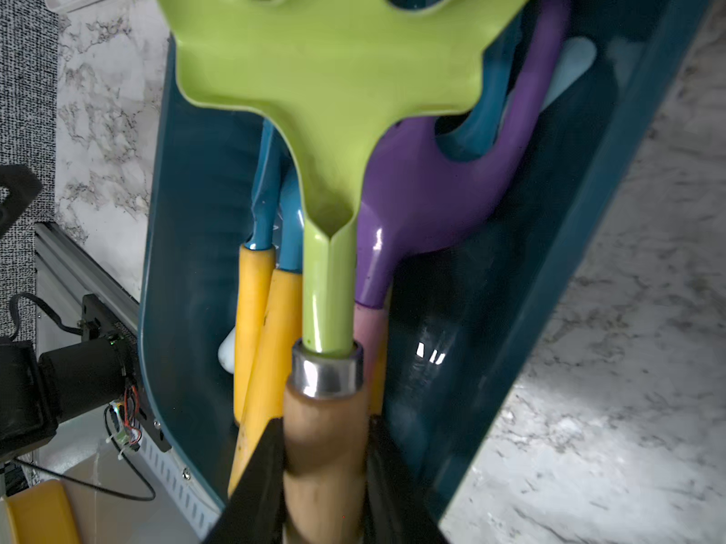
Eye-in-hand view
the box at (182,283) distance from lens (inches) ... 6.8
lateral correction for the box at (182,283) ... left
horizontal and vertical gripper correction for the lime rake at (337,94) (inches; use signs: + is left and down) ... [-0.1, -3.5]
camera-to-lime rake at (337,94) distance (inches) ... 2.7
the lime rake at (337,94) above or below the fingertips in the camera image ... above
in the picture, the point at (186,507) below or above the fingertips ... below
